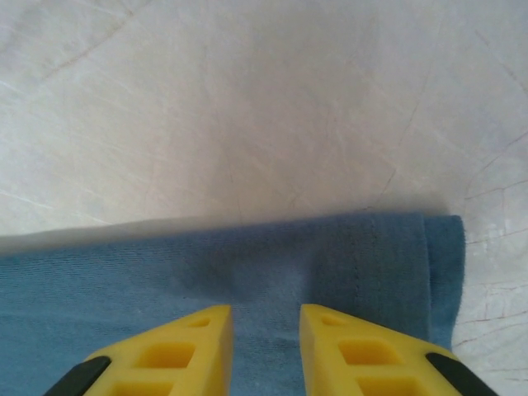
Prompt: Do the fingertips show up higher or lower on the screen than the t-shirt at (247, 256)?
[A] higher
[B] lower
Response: B

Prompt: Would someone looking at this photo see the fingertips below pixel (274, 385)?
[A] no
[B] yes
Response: A

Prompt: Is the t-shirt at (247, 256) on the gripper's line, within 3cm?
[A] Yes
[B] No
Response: A

